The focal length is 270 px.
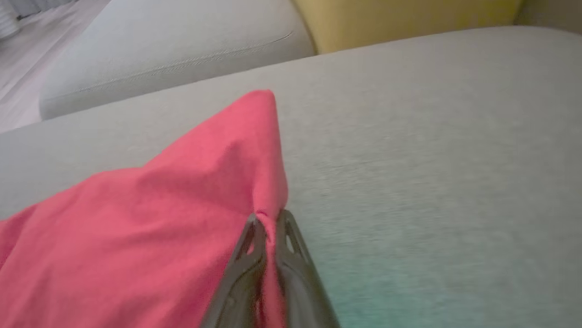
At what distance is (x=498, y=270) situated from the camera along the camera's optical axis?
140mm

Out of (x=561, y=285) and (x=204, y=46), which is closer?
(x=561, y=285)

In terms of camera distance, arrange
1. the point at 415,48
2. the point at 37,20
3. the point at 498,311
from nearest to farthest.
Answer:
the point at 498,311 < the point at 415,48 < the point at 37,20

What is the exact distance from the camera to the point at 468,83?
0.845 ft

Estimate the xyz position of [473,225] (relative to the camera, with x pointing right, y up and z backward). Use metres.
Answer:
(0.104, -0.035, -0.158)

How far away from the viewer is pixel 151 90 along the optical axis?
48.6 cm

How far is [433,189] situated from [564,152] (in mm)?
98

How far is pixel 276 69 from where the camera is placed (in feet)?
1.07

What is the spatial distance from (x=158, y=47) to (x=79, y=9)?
307.8cm

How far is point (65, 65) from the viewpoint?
51.8cm

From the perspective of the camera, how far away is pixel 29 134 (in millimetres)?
307

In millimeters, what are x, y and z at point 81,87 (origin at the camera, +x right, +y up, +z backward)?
(-384, 142, -479)

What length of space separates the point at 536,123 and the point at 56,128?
0.47 metres

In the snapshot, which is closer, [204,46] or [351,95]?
[351,95]

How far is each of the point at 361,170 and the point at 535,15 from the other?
18.69 inches

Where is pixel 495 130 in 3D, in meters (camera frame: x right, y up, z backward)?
(0.148, 0.024, -0.211)

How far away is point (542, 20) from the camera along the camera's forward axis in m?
0.44

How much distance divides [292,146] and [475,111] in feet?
0.48

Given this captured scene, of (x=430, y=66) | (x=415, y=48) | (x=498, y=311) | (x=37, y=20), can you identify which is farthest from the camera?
(x=37, y=20)

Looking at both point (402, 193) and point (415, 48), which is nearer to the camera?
point (402, 193)

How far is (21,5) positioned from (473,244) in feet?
14.91

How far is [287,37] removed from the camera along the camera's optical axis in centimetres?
51.8

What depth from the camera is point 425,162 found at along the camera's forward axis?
193mm
